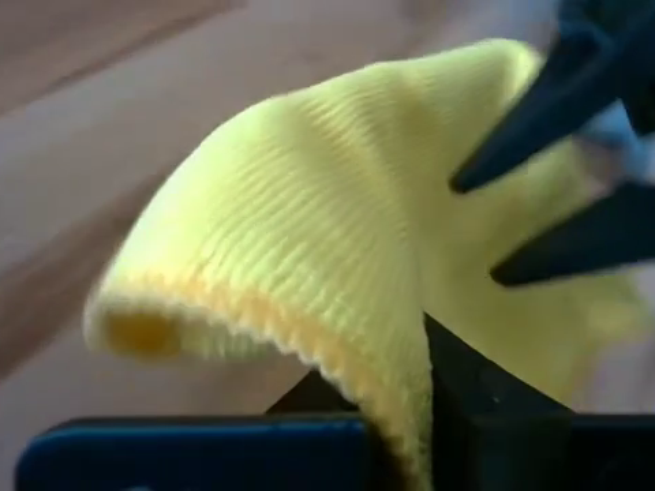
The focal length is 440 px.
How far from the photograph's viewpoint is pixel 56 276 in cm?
10.0

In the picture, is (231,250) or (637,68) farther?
(637,68)

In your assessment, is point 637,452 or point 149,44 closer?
point 637,452

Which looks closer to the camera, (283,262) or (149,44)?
(283,262)

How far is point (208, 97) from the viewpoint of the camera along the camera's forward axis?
0.412ft

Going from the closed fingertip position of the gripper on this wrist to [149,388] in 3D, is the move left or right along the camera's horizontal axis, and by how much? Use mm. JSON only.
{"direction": "left", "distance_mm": 59}

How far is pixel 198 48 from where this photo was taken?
4.97 inches

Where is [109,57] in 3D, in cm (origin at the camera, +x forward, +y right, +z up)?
(11.3, -5.4, 4.7)

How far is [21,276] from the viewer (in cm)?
9.7

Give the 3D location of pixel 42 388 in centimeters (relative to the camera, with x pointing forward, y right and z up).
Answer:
(9.5, -5.9, -3.0)

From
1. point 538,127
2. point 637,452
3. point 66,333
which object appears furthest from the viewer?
point 538,127

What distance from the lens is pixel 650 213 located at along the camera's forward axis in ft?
0.402

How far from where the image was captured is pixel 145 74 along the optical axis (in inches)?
4.61

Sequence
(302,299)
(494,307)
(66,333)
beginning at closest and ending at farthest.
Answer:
(302,299)
(66,333)
(494,307)

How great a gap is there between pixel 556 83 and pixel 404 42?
0.238ft

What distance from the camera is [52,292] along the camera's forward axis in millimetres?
99

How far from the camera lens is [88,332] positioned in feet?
0.327

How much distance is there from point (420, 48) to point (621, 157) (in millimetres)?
175

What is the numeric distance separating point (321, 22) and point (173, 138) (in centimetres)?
7.0

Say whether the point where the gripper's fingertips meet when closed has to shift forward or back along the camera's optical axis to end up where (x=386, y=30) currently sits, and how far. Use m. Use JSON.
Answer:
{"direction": "forward", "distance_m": 0.062}

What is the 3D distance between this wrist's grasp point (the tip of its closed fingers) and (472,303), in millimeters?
54

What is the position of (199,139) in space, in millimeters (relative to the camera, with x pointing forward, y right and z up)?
(122, -34, 29)

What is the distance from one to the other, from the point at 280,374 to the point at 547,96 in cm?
10.8

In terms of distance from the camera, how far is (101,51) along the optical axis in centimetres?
11.2

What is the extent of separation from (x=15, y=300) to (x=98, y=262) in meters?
0.017

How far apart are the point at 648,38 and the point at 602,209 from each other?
4.8cm

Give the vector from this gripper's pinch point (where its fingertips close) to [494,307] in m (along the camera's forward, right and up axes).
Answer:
(0.046, 0.042, -0.002)
